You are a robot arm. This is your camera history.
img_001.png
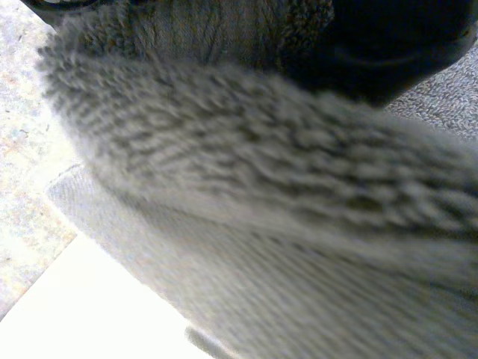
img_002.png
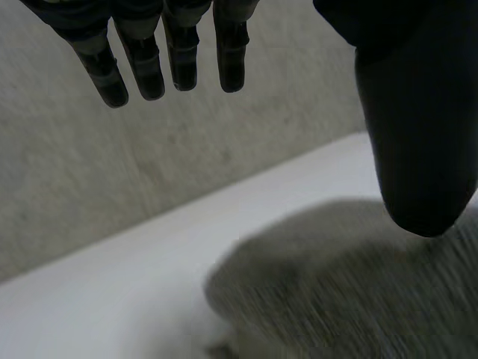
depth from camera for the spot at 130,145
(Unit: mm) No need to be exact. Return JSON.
{"result_mm": 595}

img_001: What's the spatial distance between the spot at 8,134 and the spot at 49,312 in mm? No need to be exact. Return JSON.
{"result_mm": 271}

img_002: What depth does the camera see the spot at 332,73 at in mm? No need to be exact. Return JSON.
{"result_mm": 827}

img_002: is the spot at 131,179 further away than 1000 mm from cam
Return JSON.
{"result": false}

